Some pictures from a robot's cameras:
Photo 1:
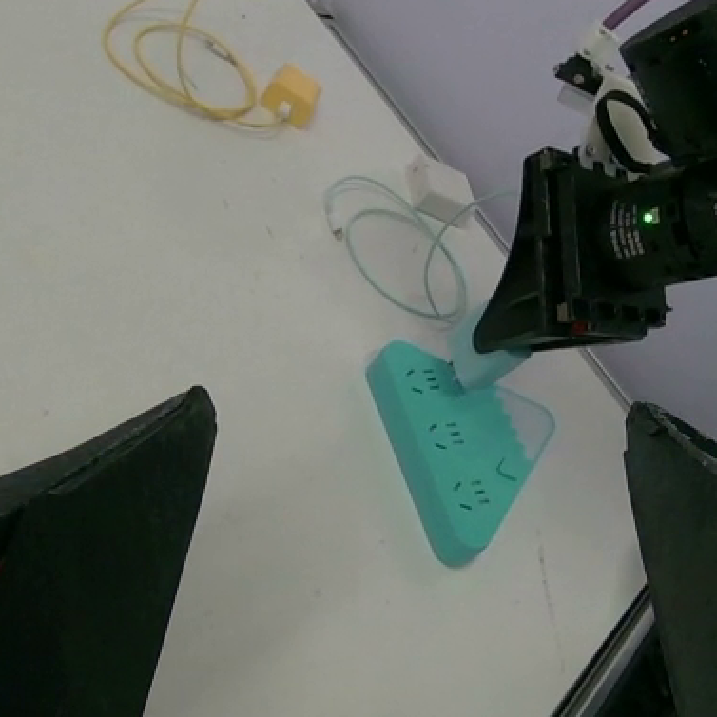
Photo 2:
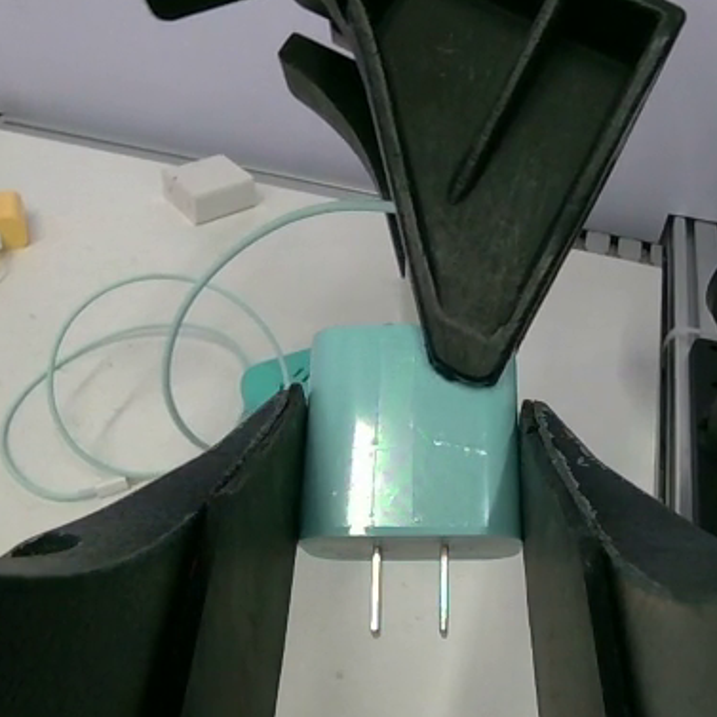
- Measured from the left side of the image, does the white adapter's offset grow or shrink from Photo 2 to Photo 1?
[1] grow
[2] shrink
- [1] grow
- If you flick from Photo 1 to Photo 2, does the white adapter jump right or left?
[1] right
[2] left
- [2] left
